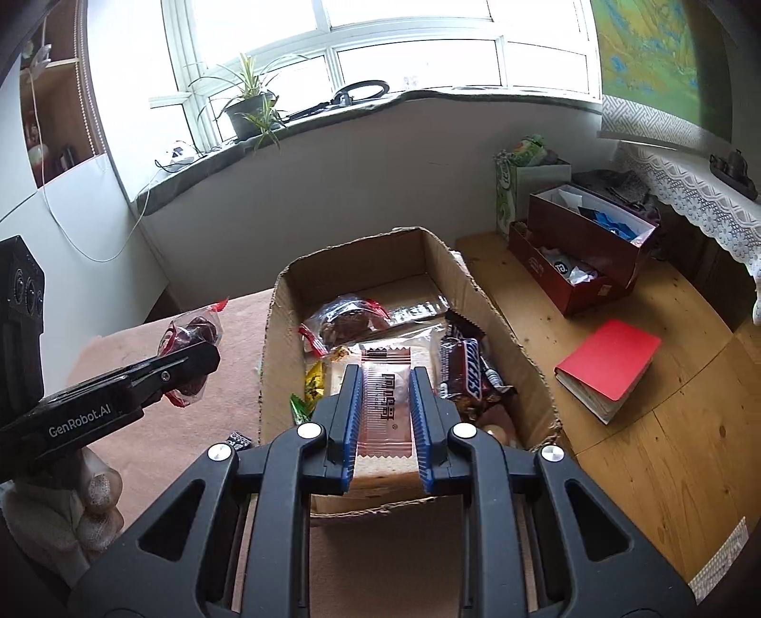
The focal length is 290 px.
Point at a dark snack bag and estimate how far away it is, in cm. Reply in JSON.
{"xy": [347, 318], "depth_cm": 27.0}
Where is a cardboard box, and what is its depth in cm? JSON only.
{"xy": [619, 258], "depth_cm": 45.0}
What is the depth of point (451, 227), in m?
0.852
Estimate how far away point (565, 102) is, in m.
0.598
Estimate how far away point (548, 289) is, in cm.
60.5
